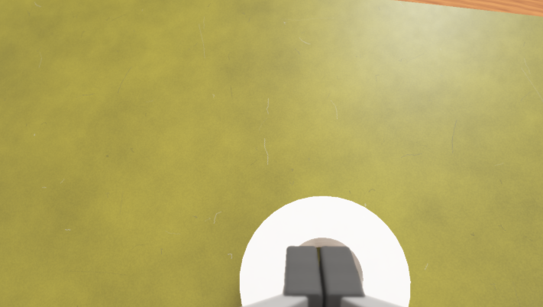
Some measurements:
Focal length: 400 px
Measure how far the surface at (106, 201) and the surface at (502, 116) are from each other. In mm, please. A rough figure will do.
207

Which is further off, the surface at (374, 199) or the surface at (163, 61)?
surface at (163, 61)

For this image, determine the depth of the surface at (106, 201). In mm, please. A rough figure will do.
210

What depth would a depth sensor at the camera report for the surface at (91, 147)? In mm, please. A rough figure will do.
225

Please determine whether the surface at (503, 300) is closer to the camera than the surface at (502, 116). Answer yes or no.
Yes

